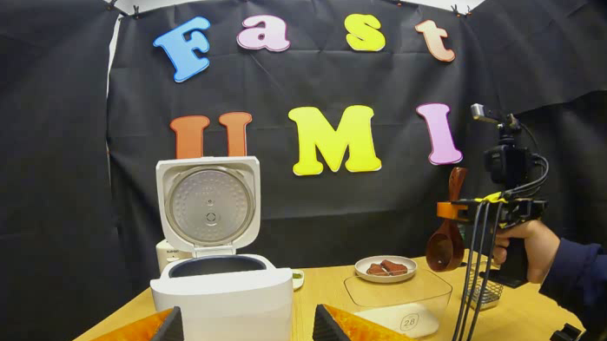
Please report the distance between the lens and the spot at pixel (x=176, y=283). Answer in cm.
The spot at pixel (x=176, y=283) lies at roughly 34.7 centimeters from the camera.
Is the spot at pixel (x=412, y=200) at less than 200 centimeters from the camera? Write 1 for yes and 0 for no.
1
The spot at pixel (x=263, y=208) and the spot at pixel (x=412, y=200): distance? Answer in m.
In the real scene, the spot at pixel (x=263, y=208) and the spot at pixel (x=412, y=200) are separated by 0.598 meters, point to point.
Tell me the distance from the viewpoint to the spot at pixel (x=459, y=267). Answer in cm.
In this image, the depth of the spot at pixel (x=459, y=267) is roughly 79.0 centimeters.
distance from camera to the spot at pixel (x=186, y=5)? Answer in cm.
The camera sees the spot at pixel (x=186, y=5) at a depth of 105.3 centimeters.
